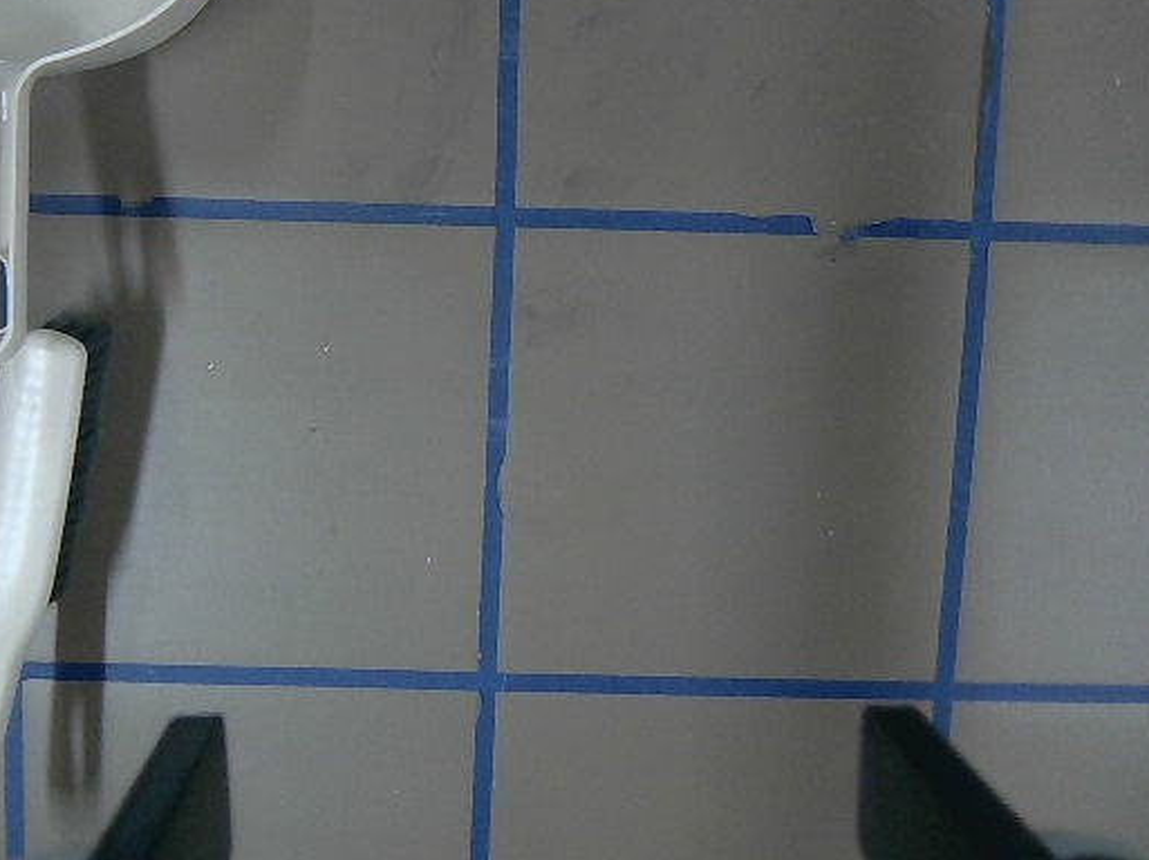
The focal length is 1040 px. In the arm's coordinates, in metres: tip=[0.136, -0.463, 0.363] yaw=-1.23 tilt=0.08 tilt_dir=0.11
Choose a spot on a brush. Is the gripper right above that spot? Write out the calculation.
Brush: at (48, 384)
Spot straight below the gripper: (482, 457)
Offset right in the picture ≈ -0.191 m
Offset up in the picture ≈ 0.044 m
Picture right, in the arm's axes = (cos(yaw), sin(yaw)) = (cos(-1.23), sin(-1.23)) = (0.334, -0.942)
Picture up, in the arm's axes = (-sin(yaw), cos(yaw)) = (0.942, 0.334)
Move = offset right · picture right + offset up · picture up = -0.191 · (0.334, -0.942) + 0.044 · (0.942, 0.334) = (-0.022, 0.195) m
Goal = tip + move = (0.136, -0.463) + (-0.022, 0.195) = (0.114, -0.268) m
Distance to move = √((-0.022)² + 0.195²) = 0.196 m
Lined up (within 0.02 m)? 0.196 ≥ 0.02, so no
